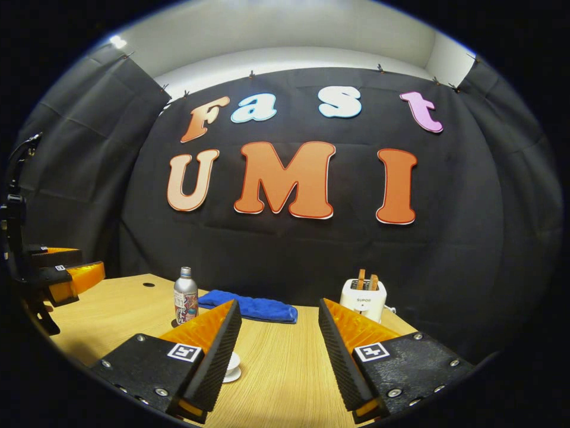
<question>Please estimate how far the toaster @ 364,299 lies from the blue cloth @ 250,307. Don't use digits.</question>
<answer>fifteen inches</answer>
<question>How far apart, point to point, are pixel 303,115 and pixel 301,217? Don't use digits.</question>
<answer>twenty-one inches</answer>
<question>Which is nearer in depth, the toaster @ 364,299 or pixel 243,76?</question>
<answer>the toaster @ 364,299</answer>
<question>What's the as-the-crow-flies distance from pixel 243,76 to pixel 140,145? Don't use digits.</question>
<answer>thirty-five inches</answer>
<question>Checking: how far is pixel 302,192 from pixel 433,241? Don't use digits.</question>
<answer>twenty-one inches</answer>
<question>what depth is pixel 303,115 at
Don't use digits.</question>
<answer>twenty-nine inches</answer>
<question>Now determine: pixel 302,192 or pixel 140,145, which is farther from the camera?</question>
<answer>pixel 140,145</answer>
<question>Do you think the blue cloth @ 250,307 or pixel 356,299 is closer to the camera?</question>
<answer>pixel 356,299</answer>
